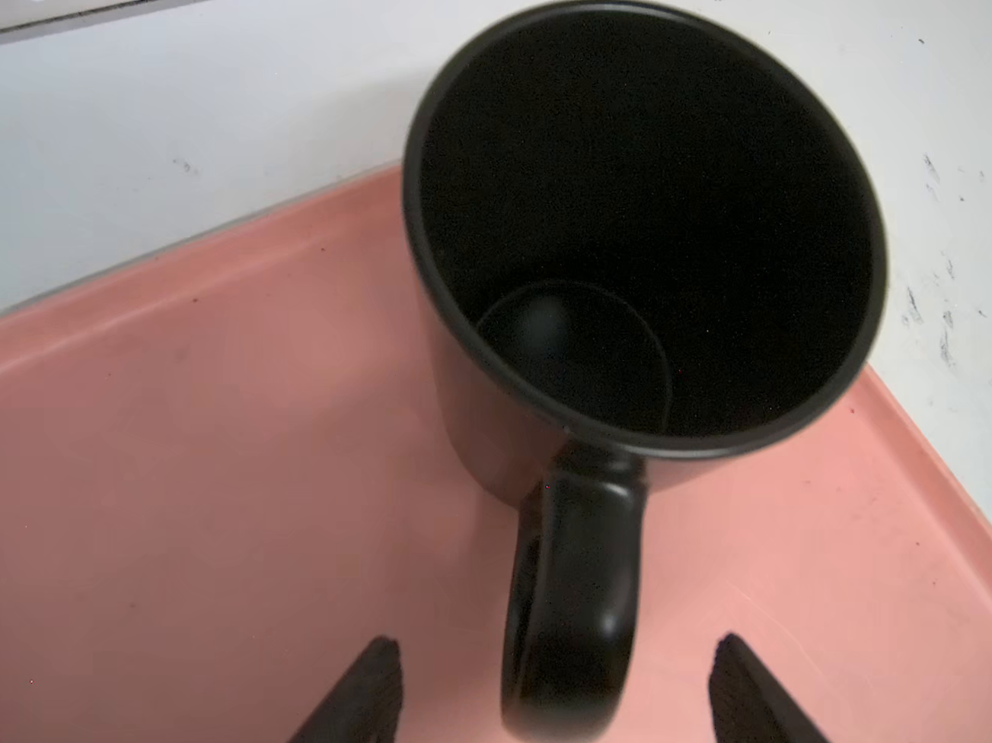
**Question:** Before grasping the pink tray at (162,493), does the gripper need to go left? Return JSON.
**Answer:** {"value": true}

**Question:** Approach-axis distance from fingertips to the pink tray, please. Use centimeters. Round it. Return JSON.
**Answer:** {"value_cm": 5}

